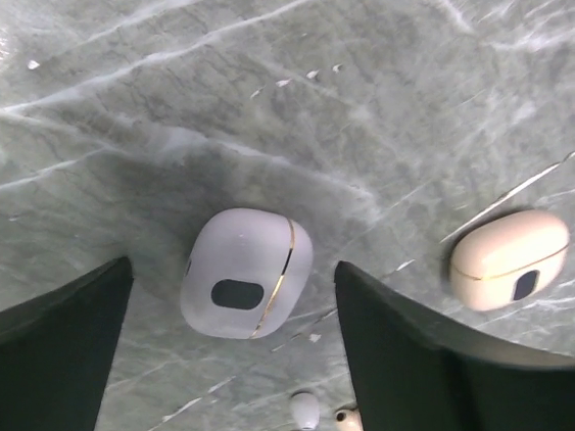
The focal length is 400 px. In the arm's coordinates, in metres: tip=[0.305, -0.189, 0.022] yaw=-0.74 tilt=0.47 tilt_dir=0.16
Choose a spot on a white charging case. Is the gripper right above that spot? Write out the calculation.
White charging case: at (246, 287)
Going straight down, the gripper lands at: (231, 267)
Error right in the picture ≈ 0.002 m
Error up in the picture ≈ -0.001 m
Picture right, in the arm's axes = (cos(yaw), sin(yaw)) = (cos(-0.74), sin(-0.74)) = (0.738, -0.674)
Picture up, in the arm's axes = (-sin(yaw), cos(yaw)) = (0.674, 0.738)
Move = error right × picture right + error up × picture up = 0.002 × (0.738, -0.674) + (-0.001) × (0.674, 0.738) = (0.001, -0.002) m
Target = tip + move = (0.305, -0.189) + (0.001, -0.002) = (0.306, -0.191) m
Length of the move = √(0.001² + (-0.002)²) = 0.002 m
Lined up (within 0.02 m)? 0.002 < 0.02, so yes
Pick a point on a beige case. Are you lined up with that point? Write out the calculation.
Beige case: at (511, 259)
Going straight down, the gripper lands at: (231, 267)
Error right in the picture ≈ 0.122 m
Error up in the picture ≈ -0.012 m
Picture right, in the arm's axes = (cos(yaw), sin(yaw)) = (cos(-0.74), sin(-0.74)) = (0.738, -0.674)
Picture up, in the arm's axes = (-sin(yaw), cos(yaw)) = (0.674, 0.738)
Move = error right × picture right + error up × picture up = 0.122 × (0.738, -0.674) + (-0.012) × (0.674, 0.738) = (0.082, -0.091) m
Target = tip + move = (0.305, -0.189) + (0.082, -0.091) = (0.387, -0.280) m
Length of the move = √(0.082² + (-0.091)²) = 0.122 m
Lined up (within 0.02 m)? 0.122 ≥ 0.02, so no
